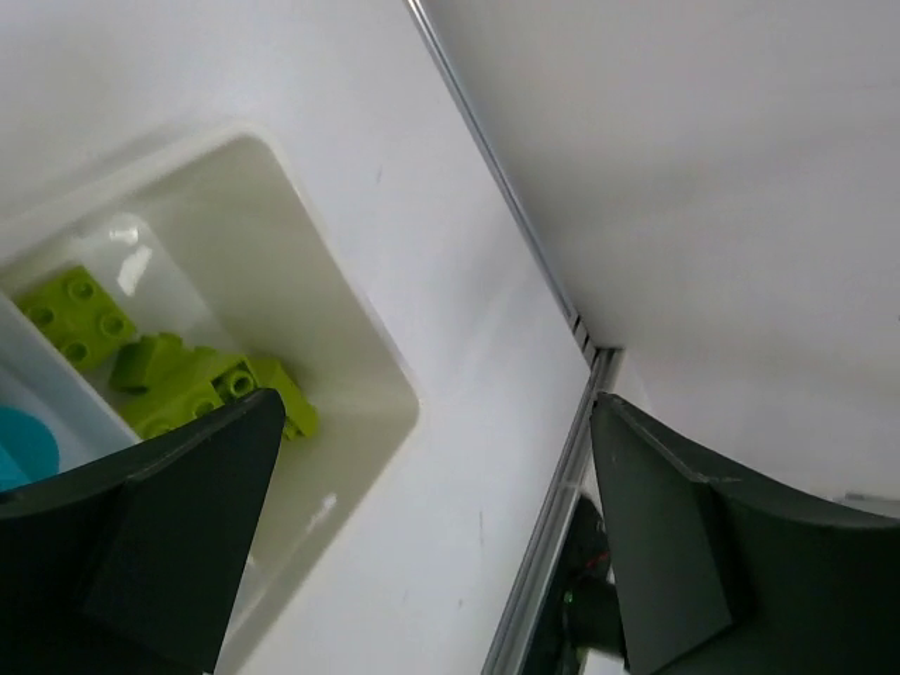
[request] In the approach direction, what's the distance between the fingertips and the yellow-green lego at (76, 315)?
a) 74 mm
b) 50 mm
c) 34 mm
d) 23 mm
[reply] b) 50 mm
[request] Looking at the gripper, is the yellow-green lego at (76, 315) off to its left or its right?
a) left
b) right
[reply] a) left
